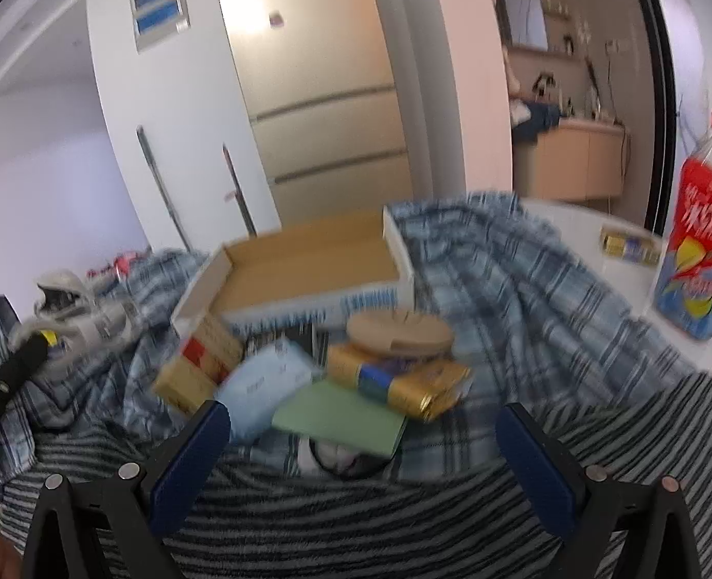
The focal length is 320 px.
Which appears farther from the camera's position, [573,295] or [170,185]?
[170,185]

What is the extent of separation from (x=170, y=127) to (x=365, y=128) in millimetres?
1101

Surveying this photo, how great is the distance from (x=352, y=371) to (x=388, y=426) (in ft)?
0.152

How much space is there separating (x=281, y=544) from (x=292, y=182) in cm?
113.2

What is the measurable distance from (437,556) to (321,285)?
11.82 inches

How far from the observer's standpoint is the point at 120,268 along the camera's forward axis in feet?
7.587

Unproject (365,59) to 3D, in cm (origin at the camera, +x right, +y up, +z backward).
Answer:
(2.8, 80.0, -88.4)

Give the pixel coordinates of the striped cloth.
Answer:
[361, 530]

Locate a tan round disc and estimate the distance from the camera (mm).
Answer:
(400, 332), 219 mm

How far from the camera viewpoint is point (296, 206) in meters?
1.153

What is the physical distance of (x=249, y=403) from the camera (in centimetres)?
19.9

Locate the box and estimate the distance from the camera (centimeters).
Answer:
(305, 273), 39.4 centimeters

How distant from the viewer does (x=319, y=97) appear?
0.946 m

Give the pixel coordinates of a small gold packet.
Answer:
(629, 244)

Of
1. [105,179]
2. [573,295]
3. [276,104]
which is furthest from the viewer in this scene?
[105,179]

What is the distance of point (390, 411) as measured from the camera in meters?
0.174

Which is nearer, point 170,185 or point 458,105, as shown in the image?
point 458,105

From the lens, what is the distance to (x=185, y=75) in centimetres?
117.8

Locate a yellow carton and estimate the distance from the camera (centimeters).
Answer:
(202, 363), 23.0 centimeters

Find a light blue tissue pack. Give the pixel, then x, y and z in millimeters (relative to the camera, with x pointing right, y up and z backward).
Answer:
(266, 381), at (-63, -64, -210)

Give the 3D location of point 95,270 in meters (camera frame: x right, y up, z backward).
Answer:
(-2.596, 0.248, -2.360)

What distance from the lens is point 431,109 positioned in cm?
134.5

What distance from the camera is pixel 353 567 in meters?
0.101
